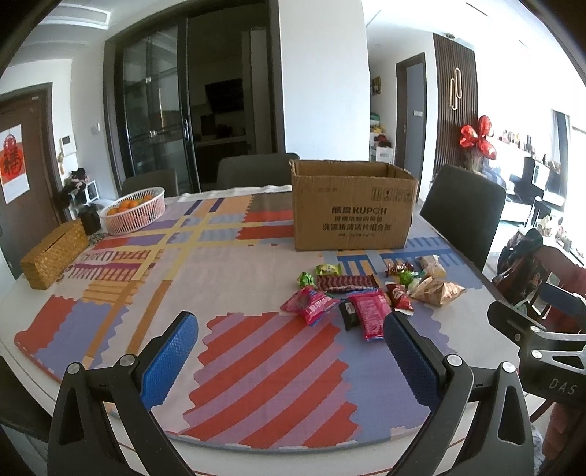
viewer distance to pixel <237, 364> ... 23.6 centimetres.
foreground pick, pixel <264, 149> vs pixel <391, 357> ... Pixel <391, 357>.
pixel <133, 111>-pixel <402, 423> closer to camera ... Pixel <402, 423>.
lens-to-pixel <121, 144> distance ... 141.7 centimetres.
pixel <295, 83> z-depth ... 118.9 centimetres.
